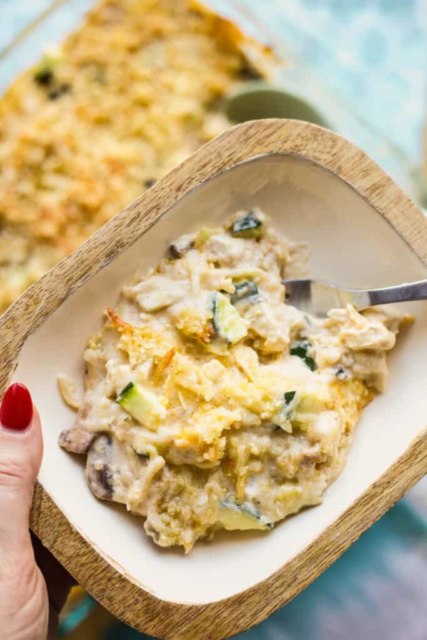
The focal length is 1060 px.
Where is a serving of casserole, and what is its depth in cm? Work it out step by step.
Pixel: (223, 387)
Endpoints: (126, 507), (305, 245)
Size in the image = sqrt((305 - 126)^2 + (507 - 245)^2) = 317 px
True size ≈ 13.7 cm
Depth = focal length * true size / size in the image = 1060 * 13.7 / 317 = 45.8 cm
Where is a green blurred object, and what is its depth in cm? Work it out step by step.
Pixel: (269, 104)
Endpoints: (227, 99), (325, 118)
Size in the image = sqrt((325 - 227)^2 + (118 - 99)^2) = 100 px
True size ≈ 6.0 cm
Depth = focal length * true size / size in the image = 1060 * 6.0 / 100 = 63.6 cm
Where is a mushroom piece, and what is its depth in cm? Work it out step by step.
Pixel: (100, 467)
Endpoints: (100, 434), (101, 499)
Size in the image = sqrt((101 - 100)^2 + (499 - 434)^2) = 65 px
True size ≈ 2.8 cm
Depth = focal length * true size / size in the image = 1060 * 2.8 / 65 = 45.7 cm
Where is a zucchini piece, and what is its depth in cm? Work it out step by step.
Pixel: (241, 517)
Endpoints: (218, 511), (273, 525)
Size in the image = sqrt((273 - 218)^2 + (525 - 511)^2) = 57 px
True size ≈ 2.4 cm
Depth = focal length * true size / size in the image = 1060 * 2.4 / 57 = 44.6 cm
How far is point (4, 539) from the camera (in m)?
0.44
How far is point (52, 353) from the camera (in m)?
0.47
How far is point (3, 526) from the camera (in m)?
0.44
